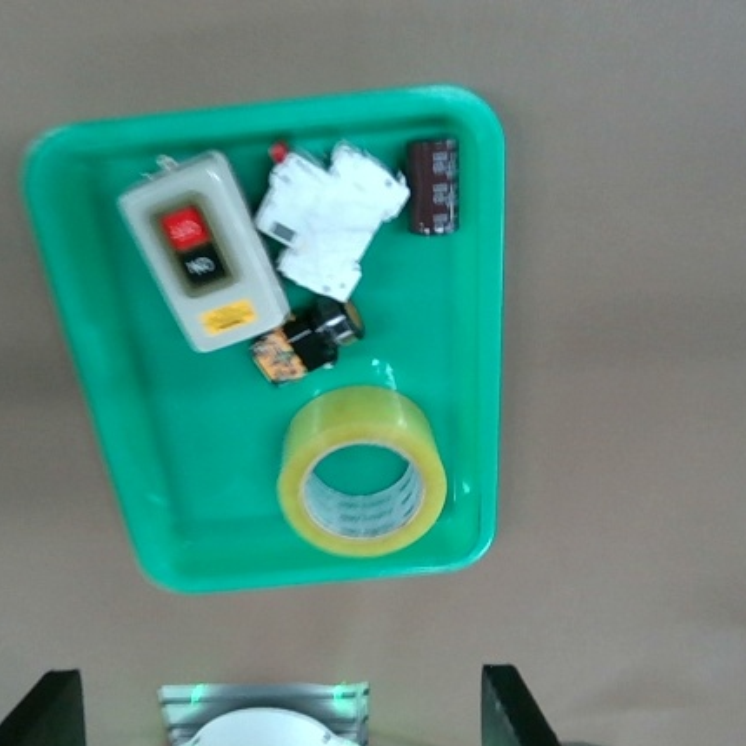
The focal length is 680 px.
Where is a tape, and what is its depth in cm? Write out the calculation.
Position in the image: (386, 520)
Opposite edges: (362, 386), (362, 555)
Size in the image = 555 - 386 = 169 px
Actual size ≈ 11.9 cm
Distance from the camera = focal length * actual size / size in the image = 680 * 11.9 / 169 = 47.9 cm
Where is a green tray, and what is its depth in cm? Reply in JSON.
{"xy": [190, 425], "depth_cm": 47.2}
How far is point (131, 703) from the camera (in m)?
0.625
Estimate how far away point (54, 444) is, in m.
0.478
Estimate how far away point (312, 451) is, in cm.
42.9
